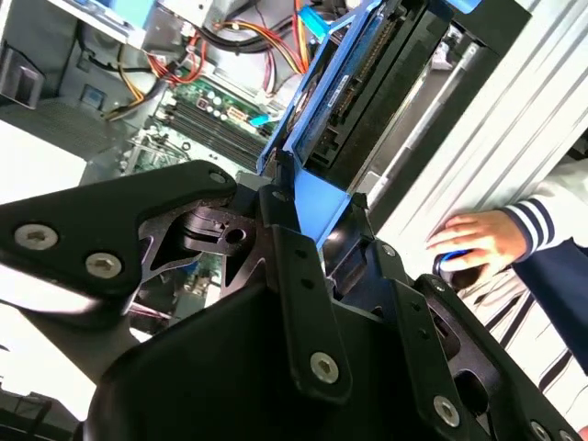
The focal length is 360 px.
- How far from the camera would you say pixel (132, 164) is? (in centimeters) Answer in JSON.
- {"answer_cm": 43.1}
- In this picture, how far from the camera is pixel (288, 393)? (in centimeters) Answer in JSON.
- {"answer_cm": 6.1}
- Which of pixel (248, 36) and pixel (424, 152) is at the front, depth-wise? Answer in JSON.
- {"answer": "pixel (424, 152)"}
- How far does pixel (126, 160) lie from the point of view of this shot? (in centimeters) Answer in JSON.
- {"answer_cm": 42.3}
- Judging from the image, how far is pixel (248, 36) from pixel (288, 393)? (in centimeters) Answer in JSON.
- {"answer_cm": 40.4}
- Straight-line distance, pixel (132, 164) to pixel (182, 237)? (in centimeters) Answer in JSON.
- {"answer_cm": 37.0}
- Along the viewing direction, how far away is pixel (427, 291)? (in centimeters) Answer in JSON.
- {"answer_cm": 11.6}
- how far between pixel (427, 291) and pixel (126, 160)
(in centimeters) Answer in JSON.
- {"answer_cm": 39.9}
